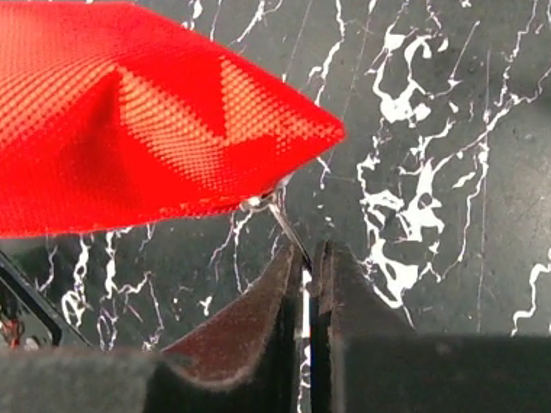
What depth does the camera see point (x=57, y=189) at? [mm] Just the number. 105
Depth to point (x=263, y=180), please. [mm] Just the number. 110
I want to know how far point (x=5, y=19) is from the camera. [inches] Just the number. 4.5
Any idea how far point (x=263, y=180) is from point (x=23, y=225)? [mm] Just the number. 44
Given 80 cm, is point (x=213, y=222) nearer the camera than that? yes
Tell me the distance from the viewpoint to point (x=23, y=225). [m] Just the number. 0.108
